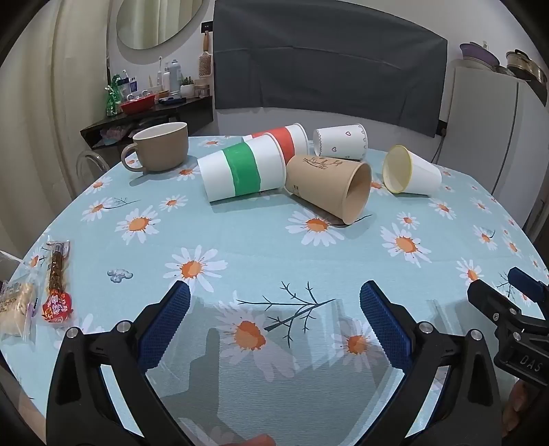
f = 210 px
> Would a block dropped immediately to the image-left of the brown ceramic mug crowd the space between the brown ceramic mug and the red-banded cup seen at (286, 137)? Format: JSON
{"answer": "no"}
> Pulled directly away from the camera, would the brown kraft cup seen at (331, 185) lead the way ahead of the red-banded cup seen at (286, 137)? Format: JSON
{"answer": "no"}
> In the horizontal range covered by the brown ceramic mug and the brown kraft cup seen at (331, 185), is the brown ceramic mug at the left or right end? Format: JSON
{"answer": "left"}
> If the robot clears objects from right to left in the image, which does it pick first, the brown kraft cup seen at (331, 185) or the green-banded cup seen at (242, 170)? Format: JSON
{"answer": "the brown kraft cup"}
